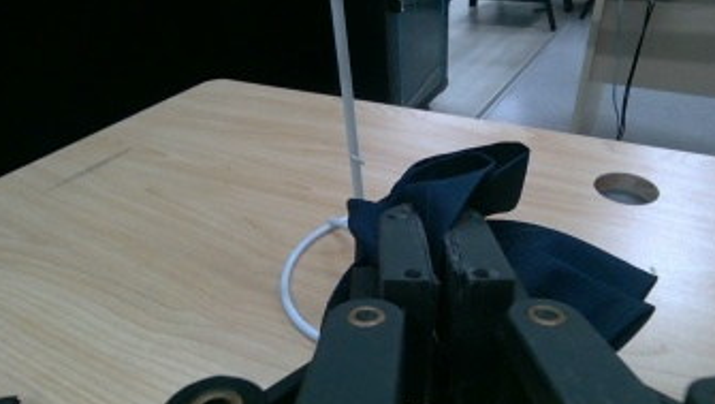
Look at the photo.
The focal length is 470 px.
Report the depth value at the point at 191,103. Reply in plain English. The point at 191,103 is at a depth of 0.607 m.
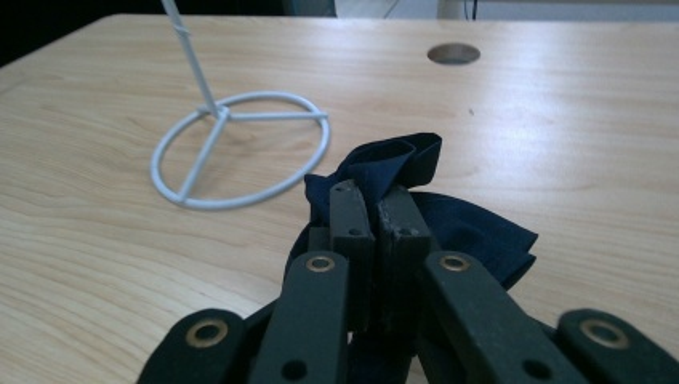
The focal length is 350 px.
Report the depth value at the point at 586,213. Reply in plain English. The point at 586,213 is at a depth of 0.191 m.
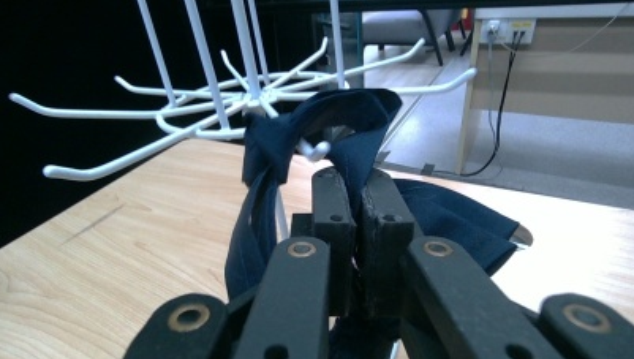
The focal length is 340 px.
Report the depth value at the point at 56,24. Reply in plain English. The point at 56,24 is at a depth of 0.929 m.
